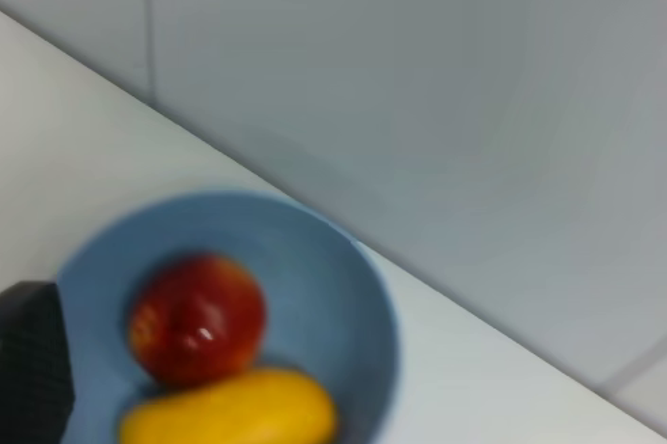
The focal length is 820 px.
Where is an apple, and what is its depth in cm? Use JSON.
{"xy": [199, 317], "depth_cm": 44.2}
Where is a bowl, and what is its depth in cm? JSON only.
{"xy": [332, 329], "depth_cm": 49.2}
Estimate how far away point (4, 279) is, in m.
0.529
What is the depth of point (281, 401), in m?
0.430
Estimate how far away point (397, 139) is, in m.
0.468
